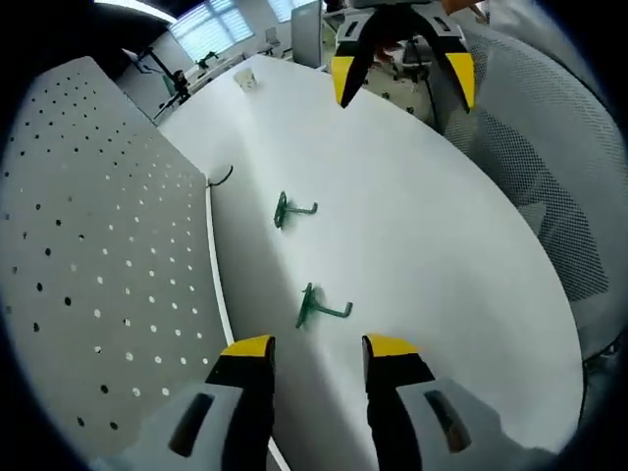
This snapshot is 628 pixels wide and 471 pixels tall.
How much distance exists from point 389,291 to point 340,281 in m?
0.046

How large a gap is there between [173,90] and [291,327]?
2.138 meters

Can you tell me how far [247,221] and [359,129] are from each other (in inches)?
8.23

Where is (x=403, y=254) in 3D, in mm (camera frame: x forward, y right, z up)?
(181, 81, -14)

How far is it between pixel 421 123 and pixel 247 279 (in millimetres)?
319

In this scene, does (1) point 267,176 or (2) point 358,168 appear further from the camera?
(1) point 267,176

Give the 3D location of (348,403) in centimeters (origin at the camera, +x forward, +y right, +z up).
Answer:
(13.9, 2.8, -14.4)

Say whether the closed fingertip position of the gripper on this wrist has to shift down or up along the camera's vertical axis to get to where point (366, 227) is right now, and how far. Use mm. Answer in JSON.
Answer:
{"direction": "up", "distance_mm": 63}

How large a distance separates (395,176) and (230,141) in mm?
360

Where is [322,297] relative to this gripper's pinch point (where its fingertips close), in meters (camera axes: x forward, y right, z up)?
(0.066, 0.008, -0.004)

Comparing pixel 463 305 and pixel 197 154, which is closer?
pixel 463 305

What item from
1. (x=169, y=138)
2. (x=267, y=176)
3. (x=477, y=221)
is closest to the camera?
(x=477, y=221)

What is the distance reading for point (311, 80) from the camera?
415mm

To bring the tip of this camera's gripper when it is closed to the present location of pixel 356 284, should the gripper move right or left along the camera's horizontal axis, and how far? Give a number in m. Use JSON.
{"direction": "right", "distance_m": 0.039}

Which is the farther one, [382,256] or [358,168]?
[358,168]

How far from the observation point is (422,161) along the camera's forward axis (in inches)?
8.47

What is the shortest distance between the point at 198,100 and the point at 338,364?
4.482 ft

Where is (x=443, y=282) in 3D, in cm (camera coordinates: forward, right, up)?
(15.8, 11.2, -3.8)

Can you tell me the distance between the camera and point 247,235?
0.254 metres

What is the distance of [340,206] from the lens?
0.740 ft

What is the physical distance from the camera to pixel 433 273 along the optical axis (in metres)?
0.164

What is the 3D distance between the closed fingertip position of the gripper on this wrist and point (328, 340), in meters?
0.063

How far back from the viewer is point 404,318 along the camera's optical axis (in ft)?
0.517

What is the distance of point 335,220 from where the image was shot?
221mm

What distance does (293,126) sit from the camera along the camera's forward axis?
33.0cm

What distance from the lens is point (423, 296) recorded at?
16.0 cm

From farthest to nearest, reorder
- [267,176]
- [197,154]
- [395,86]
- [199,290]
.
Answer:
[395,86] → [197,154] → [267,176] → [199,290]
